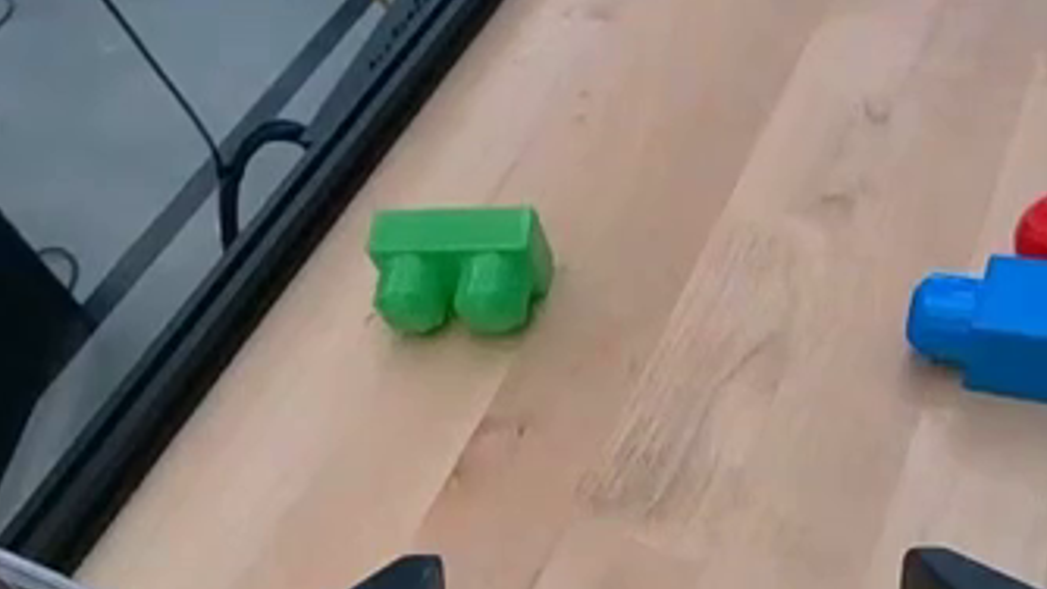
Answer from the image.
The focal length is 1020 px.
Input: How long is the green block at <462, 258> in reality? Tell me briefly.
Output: Roughly 6.3 cm at its longest.
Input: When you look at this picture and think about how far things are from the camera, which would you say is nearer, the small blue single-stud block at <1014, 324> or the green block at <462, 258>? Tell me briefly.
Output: The small blue single-stud block sits closer.
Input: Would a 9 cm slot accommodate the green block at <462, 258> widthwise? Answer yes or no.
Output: Yes
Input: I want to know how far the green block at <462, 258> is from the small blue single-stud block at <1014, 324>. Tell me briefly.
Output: It's about 18.9 cm.
